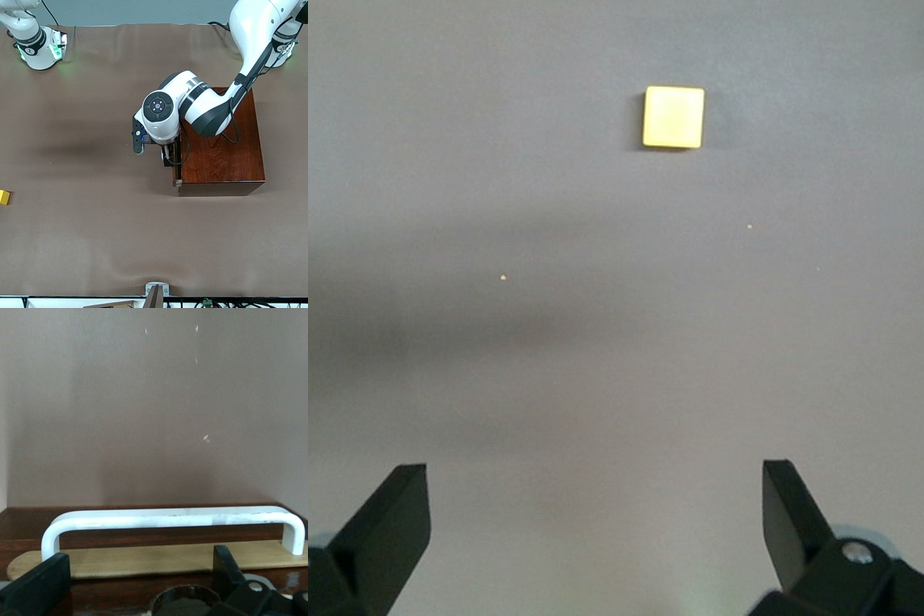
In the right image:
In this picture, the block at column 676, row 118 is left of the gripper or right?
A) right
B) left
A) right
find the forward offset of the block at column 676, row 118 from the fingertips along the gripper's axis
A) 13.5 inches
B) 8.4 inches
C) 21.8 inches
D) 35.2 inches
A) 13.5 inches
